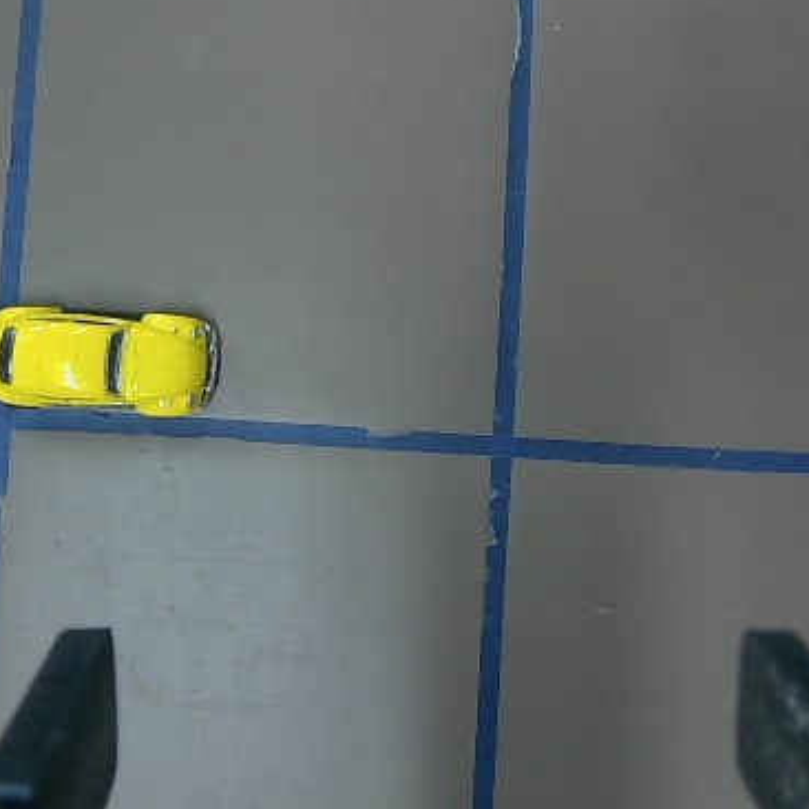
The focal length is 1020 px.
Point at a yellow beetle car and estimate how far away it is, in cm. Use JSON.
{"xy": [40, 354], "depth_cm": 45.9}
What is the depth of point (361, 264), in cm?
49.5
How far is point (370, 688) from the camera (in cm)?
48.4
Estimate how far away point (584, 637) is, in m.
0.484
